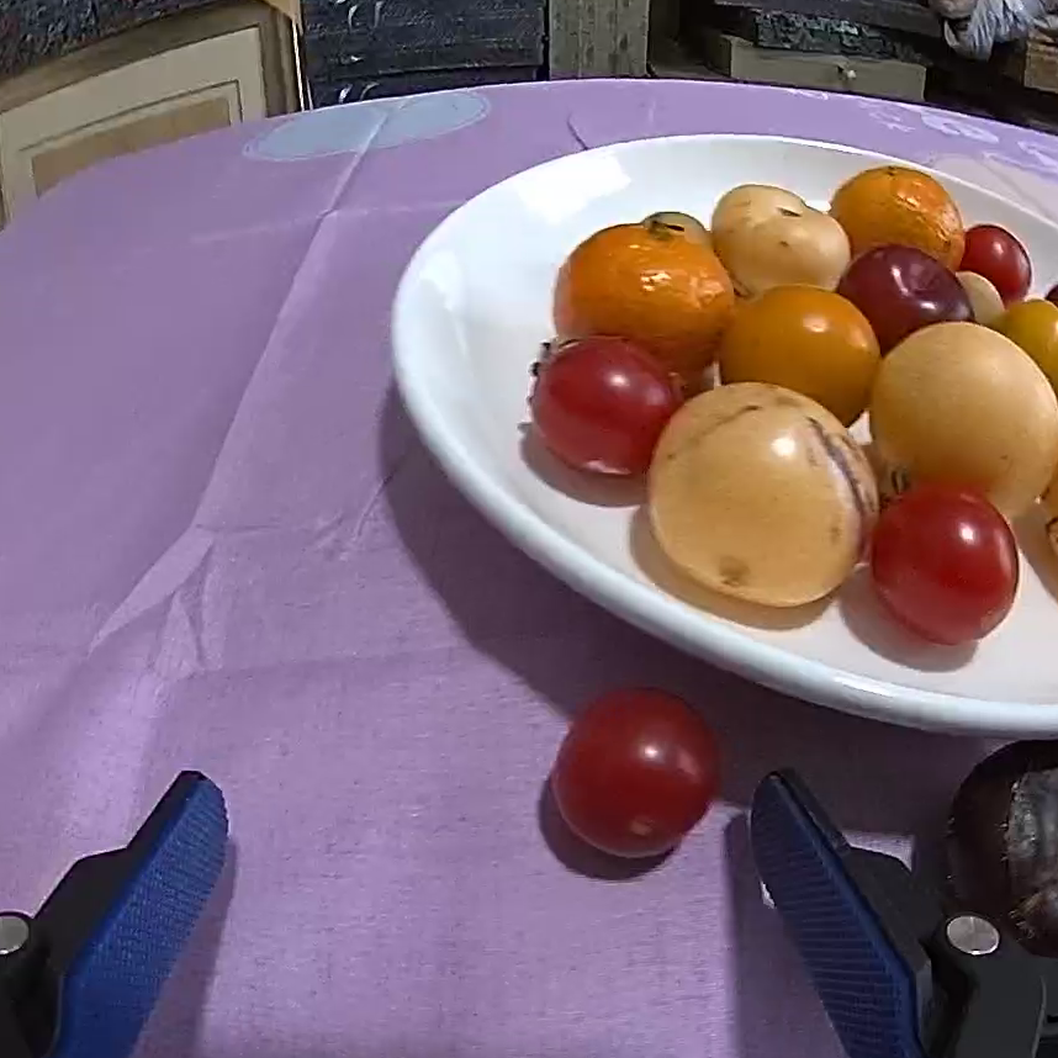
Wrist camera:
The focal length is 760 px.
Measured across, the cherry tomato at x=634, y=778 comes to 0.027 meters.
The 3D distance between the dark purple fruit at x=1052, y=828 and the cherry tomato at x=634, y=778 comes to 0.073 meters.
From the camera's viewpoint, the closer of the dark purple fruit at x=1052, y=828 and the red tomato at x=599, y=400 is the dark purple fruit.
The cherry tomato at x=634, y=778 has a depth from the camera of 0.111 meters.
